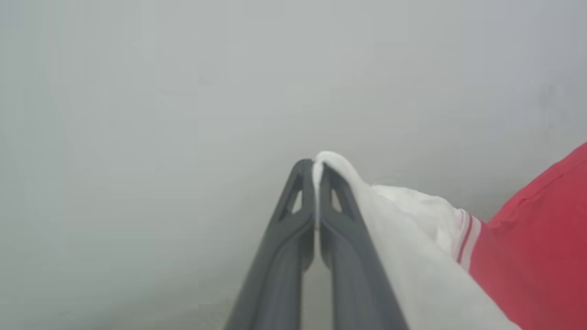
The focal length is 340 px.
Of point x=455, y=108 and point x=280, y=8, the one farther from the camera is point x=455, y=108.
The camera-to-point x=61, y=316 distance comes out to 60.3 cm.
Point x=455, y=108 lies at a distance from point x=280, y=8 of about 38.1 cm.
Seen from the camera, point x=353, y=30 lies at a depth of 52.3 cm.
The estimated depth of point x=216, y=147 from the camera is 54.8 cm.
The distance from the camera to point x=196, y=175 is 55.9 cm.
